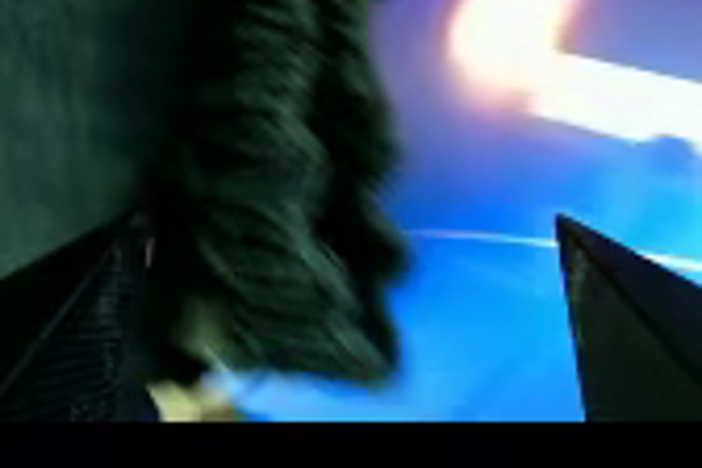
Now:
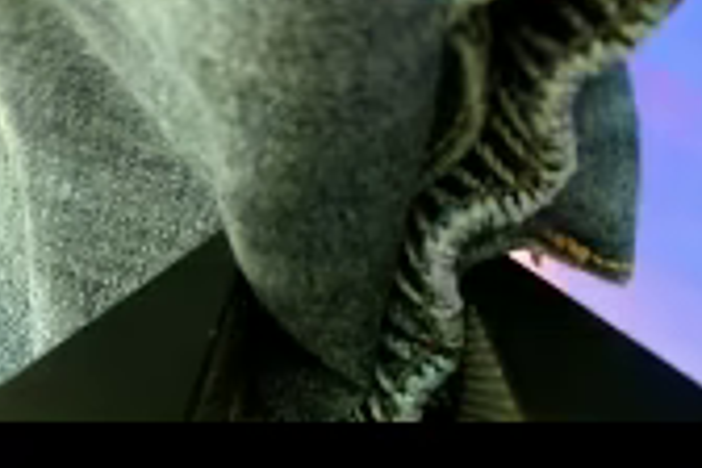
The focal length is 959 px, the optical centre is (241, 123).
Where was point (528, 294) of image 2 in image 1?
on the gripper
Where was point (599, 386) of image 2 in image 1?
on the gripper
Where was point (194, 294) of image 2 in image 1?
on the gripper
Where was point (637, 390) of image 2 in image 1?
on the gripper
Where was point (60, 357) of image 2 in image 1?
on the gripper
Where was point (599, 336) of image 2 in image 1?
on the gripper
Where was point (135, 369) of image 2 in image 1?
on the gripper
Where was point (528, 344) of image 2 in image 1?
on the gripper
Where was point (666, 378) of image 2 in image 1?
on the gripper
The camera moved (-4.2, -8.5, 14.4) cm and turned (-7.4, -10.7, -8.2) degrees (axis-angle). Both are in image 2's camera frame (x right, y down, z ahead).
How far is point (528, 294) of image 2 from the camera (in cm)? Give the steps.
Same point in image 1: it moves with the camera, so can't triangulate
Depth by eye ≈ 12.7 cm
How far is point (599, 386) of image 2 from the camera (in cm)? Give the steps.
Same point in image 1: it moves with the camera, so can't triangulate
Depth by eye ≈ 10.3 cm
